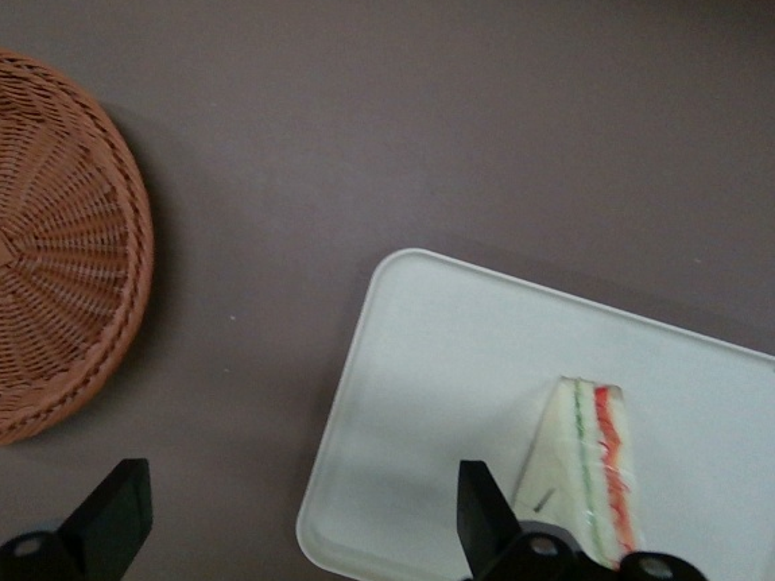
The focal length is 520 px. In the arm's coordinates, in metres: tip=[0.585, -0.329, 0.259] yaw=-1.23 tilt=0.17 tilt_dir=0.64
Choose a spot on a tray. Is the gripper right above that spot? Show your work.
Tray: pixel (461, 349)
Where the gripper would land: (347, 365)
Error right in the image ≈ 0.090 m
Error up in the image ≈ 0.012 m
Image right, in the arm's axes = (cos(yaw), sin(yaw)) = (cos(-1.23), sin(-1.23)) = (0.334, -0.942)
Image up, in the arm's axes = (-sin(yaw), cos(yaw)) = (0.942, 0.334)
Move = error right · image right + error up · image up = 0.090 · (0.334, -0.942) + 0.012 · (0.942, 0.334) = (0.041, -0.081) m
Target = tip + move = (0.585, -0.329) + (0.041, -0.081) = (0.626, -0.410) m
Length of the move = √(0.041² + (-0.081)²) = 0.091 m
Lined up (within 0.02 m)? 0.091 ≥ 0.02, so no
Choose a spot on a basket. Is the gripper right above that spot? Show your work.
Basket: pixel (34, 224)
Where the gripper would land: (347, 365)
Error right in the image ≈ -0.248 m
Error up in the image ≈ 0.114 m
Image right, in the arm's axes = (cos(yaw), sin(yaw)) = (cos(-1.23), sin(-1.23)) = (0.334, -0.942)
Image up, in the arm's axes = (-sin(yaw), cos(yaw)) = (0.942, 0.334)
Move = error right · image right + error up · image up = -0.248 · (0.334, -0.942) + 0.114 · (0.942, 0.334) = (0.025, 0.272) m
Target = tip + move = (0.585, -0.329) + (0.025, 0.272) = (0.610, -0.057) m
Length of the move = √(0.025² + 0.272²) = 0.273 m
Lined up (within 0.02 m)? 0.273 ≥ 0.02, so no
